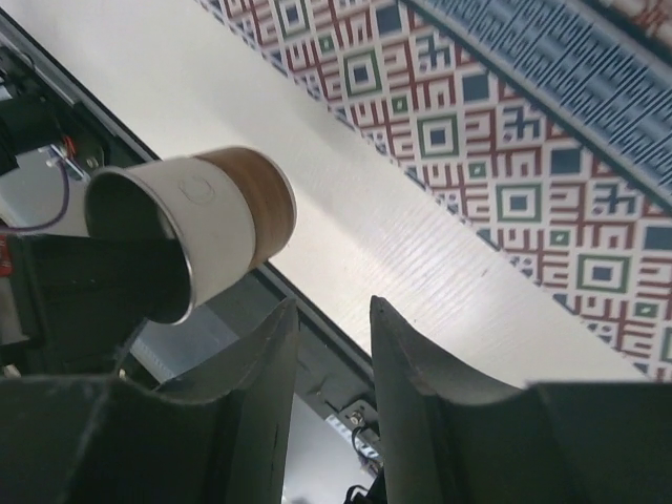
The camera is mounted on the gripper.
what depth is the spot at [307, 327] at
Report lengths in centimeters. It's roughly 44.6 centimeters from the lens.
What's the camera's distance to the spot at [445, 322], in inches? Depth: 12.8 inches.
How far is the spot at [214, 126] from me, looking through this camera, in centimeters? It's roughly 35.9 centimeters from the lens.
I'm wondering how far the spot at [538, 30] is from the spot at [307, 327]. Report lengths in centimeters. The distance is about 33.8 centimeters.
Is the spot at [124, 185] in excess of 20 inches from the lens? No.
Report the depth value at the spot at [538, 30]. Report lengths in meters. It's 0.191 meters away.
